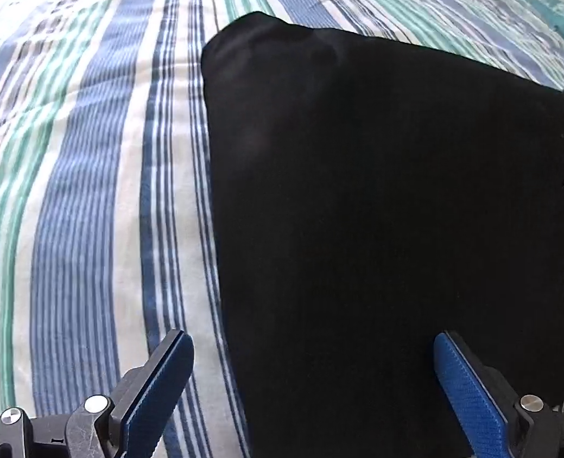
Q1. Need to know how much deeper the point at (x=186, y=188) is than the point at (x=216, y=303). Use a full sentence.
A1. The point at (x=186, y=188) is farther from the camera than the point at (x=216, y=303) by 32 millimeters.

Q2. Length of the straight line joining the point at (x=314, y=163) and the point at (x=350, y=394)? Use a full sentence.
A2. Going straight from the point at (x=314, y=163) to the point at (x=350, y=394) covers 87 millimeters.

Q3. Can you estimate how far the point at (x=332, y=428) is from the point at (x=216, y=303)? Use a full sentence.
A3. The 3D distance between the point at (x=216, y=303) and the point at (x=332, y=428) comes to 74 millimeters.

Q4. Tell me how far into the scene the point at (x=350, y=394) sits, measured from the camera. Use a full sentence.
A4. The camera's distance to the point at (x=350, y=394) comes out to 97 millimeters.

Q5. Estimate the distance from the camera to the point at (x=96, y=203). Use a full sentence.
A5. The scene depth at the point at (x=96, y=203) is 167 millimeters.

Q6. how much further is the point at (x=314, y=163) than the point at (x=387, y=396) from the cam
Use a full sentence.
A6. Along the optical axis, the point at (x=314, y=163) lies beyond the point at (x=387, y=396) by 35 millimeters.

